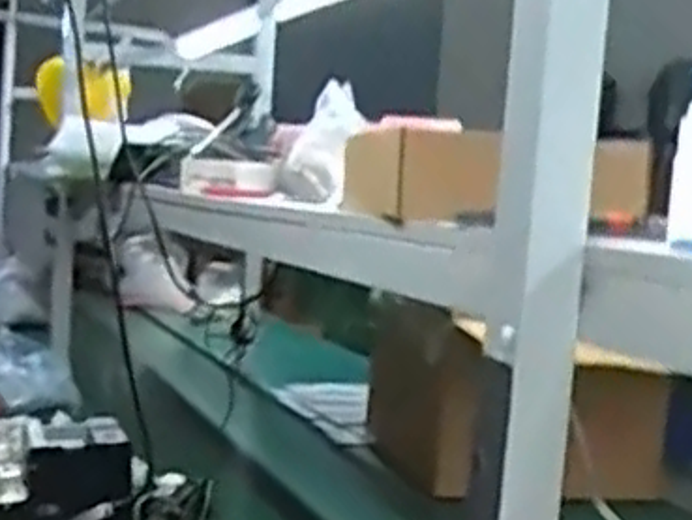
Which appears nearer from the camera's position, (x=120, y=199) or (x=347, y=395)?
(x=120, y=199)

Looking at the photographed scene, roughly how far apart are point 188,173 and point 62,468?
0.406m

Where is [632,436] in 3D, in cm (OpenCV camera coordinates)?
(42.1, 25.9, 167.3)

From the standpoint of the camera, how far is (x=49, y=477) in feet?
4.292

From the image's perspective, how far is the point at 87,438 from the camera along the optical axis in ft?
4.380

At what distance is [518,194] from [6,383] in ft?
4.975

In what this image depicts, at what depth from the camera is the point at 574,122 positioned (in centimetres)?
61.7

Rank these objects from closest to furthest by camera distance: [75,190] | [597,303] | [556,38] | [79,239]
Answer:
[556,38] → [597,303] → [75,190] → [79,239]

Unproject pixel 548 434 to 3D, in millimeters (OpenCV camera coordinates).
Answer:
(114, 98, 639)

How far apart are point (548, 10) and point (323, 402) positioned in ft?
5.363

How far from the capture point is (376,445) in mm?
2000

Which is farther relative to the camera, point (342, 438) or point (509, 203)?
point (342, 438)

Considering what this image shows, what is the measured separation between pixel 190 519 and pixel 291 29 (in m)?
1.513

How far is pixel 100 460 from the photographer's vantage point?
133.7 centimetres

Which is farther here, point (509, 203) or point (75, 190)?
point (75, 190)

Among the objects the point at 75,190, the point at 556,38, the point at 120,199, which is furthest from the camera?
the point at 75,190

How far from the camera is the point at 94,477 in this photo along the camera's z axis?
4.404 ft

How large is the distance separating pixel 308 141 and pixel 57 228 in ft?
3.334

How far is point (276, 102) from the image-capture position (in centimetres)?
257.0

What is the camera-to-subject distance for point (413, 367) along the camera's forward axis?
1.814 m

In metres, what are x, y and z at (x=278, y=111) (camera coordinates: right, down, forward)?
(-0.156, -0.343, 2.590)

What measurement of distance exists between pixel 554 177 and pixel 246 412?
1619 millimetres

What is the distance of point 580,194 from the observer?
2.060 feet
